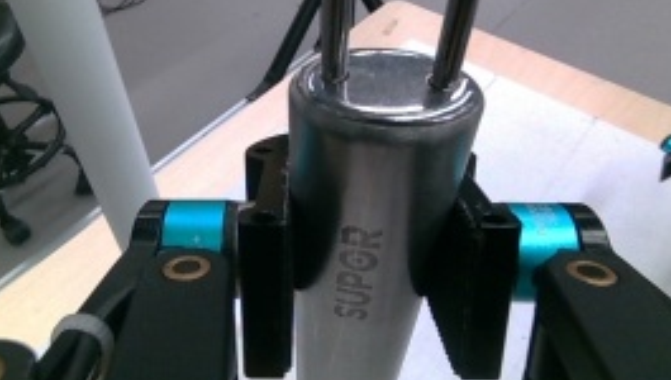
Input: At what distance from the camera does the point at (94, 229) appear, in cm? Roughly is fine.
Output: It's about 54 centimeters away.
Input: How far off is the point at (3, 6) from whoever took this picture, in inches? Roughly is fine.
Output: Depth: 44 inches.
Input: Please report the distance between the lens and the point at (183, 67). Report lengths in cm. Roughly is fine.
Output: 167 centimeters.
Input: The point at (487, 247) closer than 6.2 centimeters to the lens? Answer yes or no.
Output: No.
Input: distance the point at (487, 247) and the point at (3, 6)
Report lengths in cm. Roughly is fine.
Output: It comes to 135 centimeters.
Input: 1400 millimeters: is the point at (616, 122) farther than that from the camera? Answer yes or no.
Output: No.
